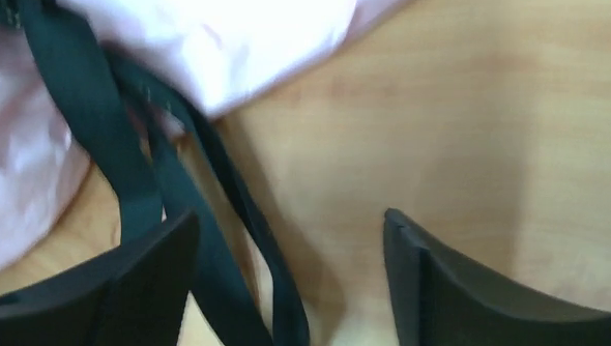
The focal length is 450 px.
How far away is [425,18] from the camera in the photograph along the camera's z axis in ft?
0.545

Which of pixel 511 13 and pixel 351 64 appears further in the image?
pixel 351 64

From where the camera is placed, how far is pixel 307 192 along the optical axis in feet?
0.600

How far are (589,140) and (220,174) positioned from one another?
0.140 m

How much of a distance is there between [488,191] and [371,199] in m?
0.042

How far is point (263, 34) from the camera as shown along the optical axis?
18.3 cm

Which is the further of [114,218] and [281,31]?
[114,218]

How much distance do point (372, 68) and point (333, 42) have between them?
0.73 inches

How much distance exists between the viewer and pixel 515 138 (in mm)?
153

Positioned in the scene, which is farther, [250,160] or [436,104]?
[250,160]

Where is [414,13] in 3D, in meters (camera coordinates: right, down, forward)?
(0.042, -0.061, 0.168)

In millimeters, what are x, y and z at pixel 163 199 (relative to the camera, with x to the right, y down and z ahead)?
(-65, 12, 205)

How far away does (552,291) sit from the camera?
147 mm

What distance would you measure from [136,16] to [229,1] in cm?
4.3

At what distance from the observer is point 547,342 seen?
0.048 m

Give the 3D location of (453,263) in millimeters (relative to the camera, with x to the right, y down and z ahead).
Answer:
(32, 20, 96)

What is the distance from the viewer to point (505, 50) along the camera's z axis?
155 mm

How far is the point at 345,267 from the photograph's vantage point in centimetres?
17.5

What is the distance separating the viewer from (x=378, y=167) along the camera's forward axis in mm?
171

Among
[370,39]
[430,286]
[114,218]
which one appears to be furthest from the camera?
[114,218]

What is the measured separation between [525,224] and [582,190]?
0.021m

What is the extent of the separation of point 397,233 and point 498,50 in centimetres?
8.1

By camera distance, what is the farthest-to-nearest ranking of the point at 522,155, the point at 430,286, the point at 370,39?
the point at 370,39 > the point at 522,155 > the point at 430,286
